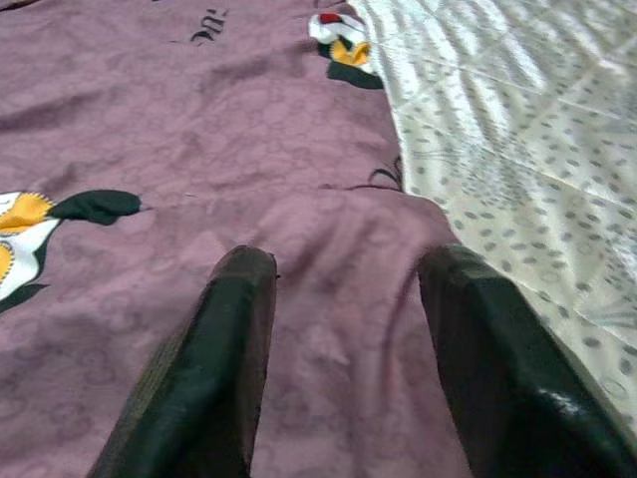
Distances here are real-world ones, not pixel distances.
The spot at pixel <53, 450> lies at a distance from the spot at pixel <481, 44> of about 0.479 m.
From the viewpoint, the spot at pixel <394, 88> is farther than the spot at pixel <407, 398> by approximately 0.226 m.
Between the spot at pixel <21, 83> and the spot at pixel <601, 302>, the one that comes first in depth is the spot at pixel <601, 302>.
